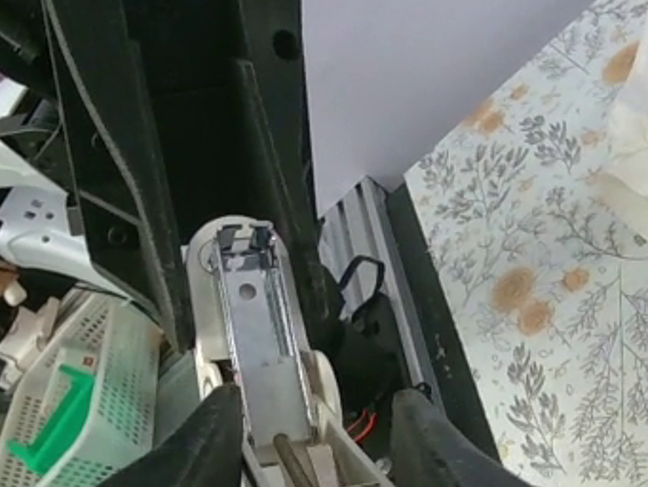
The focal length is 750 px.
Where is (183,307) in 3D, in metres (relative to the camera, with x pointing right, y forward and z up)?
(-0.033, 0.176, -0.015)

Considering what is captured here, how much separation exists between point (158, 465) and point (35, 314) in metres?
1.41

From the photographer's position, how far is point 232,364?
0.16 metres

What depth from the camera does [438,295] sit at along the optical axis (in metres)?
0.64

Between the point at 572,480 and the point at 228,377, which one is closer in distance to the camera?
the point at 228,377

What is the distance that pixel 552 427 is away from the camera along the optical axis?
0.47 meters

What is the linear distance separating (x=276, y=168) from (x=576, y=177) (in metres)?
0.44

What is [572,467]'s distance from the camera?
435mm

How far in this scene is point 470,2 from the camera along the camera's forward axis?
2.508 ft

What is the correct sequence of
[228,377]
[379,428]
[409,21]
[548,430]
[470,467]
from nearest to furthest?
[470,467], [228,377], [548,430], [379,428], [409,21]

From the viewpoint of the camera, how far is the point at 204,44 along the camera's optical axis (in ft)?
0.69

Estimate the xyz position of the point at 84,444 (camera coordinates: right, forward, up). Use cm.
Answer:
(-25.7, 78.1, -21.5)

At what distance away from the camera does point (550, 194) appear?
1.971 feet

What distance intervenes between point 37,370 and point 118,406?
290 mm

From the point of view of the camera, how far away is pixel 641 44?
597 millimetres

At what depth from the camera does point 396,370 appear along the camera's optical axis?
587mm

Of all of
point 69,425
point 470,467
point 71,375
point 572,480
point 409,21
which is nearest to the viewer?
point 470,467

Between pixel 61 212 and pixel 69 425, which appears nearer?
pixel 61 212

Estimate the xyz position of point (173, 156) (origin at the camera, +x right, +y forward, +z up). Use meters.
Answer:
(-0.040, 0.201, 0.023)

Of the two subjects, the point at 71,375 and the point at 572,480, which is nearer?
the point at 572,480

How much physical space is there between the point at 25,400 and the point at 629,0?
906mm

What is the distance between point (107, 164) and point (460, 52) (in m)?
0.63

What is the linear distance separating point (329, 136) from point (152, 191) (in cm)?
66.0
